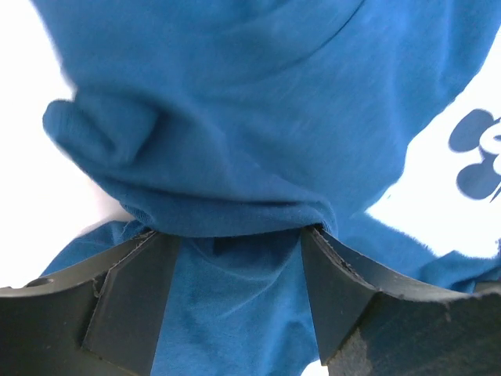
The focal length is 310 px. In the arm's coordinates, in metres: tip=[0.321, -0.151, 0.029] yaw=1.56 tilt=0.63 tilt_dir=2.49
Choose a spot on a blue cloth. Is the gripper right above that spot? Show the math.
Blue cloth: pixel (247, 121)
Where the gripper would land: (238, 226)
Gap right in the image ≈ 0.002 m
Gap up in the image ≈ 0.051 m
Image right, in the arm's axes = (cos(yaw), sin(yaw)) = (cos(1.56), sin(1.56)) = (0.011, 1.000)
Image up, in the arm's axes = (-sin(yaw), cos(yaw)) = (-1.000, 0.011)
Move = gap right × image right + gap up × image up = 0.002 × (0.011, 1.000) + 0.051 × (-1.000, 0.011) = (-0.051, 0.003) m
Target = tip + move = (0.321, -0.151) + (-0.051, 0.003) = (0.270, -0.148) m
Length of the move = √((-0.051)² + 0.003²) = 0.051 m
Lined up (within 0.02 m)? 0.051 ≥ 0.02, so no
